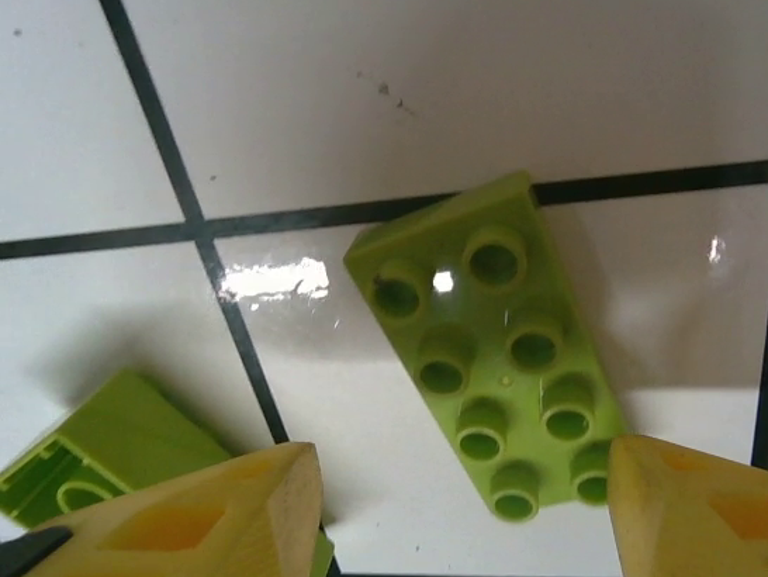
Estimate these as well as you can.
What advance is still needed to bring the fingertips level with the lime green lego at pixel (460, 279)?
1.1 centimetres
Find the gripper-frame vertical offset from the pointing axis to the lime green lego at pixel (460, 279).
3.0 centimetres up
